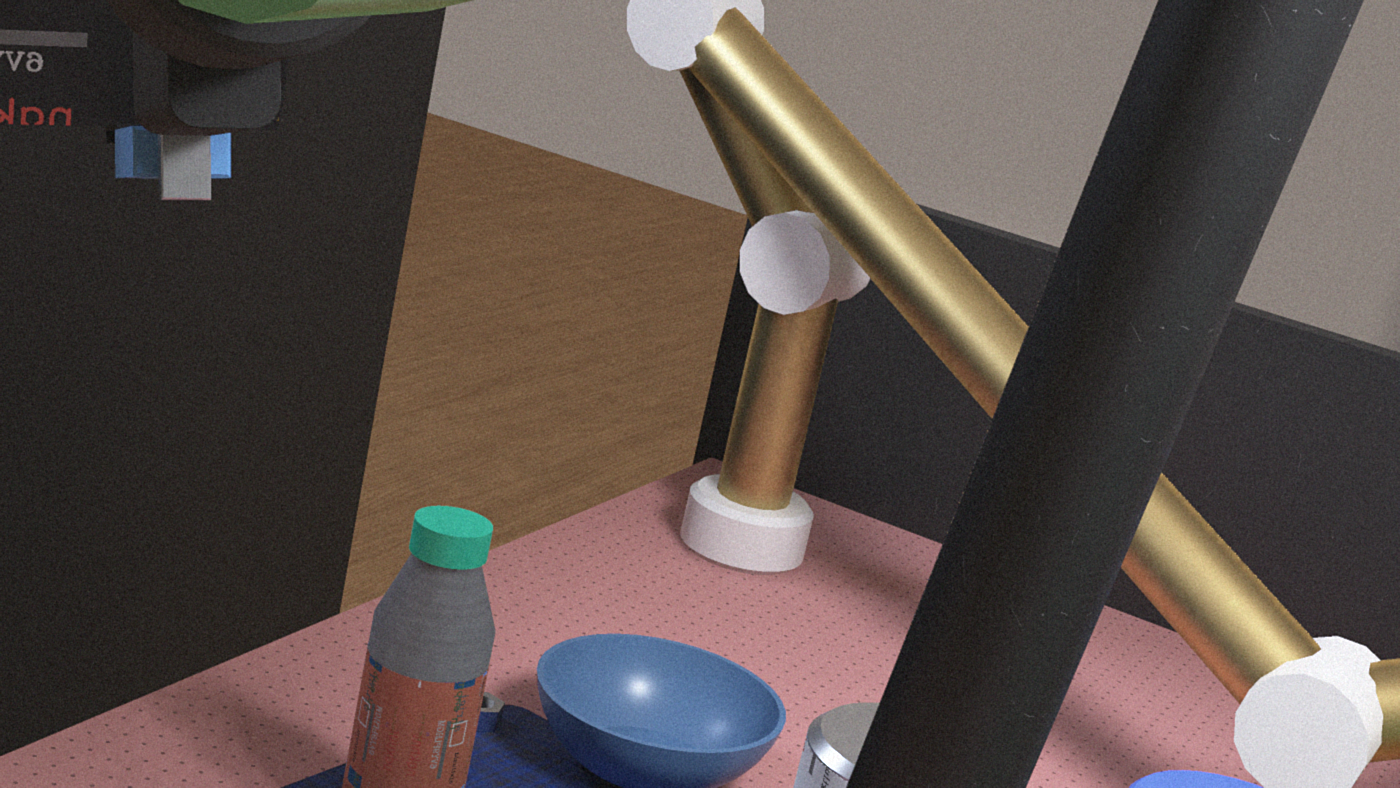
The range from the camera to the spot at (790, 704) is 1046 mm.
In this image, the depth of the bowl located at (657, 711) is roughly 983 mm.
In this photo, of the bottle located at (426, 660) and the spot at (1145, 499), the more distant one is the bottle located at (426, 660).
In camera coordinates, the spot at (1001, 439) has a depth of 565 mm.
